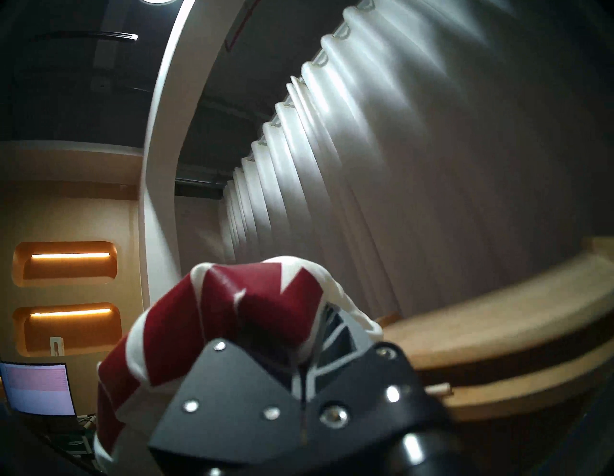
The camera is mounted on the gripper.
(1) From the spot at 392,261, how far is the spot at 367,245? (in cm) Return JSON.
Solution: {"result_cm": 14.6}
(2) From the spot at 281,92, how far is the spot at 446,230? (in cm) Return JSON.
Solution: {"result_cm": 259.3}
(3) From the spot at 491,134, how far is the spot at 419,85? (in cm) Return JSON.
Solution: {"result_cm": 43.1}
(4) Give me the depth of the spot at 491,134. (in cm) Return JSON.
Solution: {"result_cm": 77.0}
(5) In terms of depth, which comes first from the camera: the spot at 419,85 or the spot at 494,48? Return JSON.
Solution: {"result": "spot at 494,48"}
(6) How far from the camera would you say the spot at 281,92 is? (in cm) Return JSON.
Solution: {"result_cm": 267.5}
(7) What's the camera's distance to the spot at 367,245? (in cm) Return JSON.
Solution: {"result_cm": 116.5}
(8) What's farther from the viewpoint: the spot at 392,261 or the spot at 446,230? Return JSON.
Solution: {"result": "spot at 392,261"}
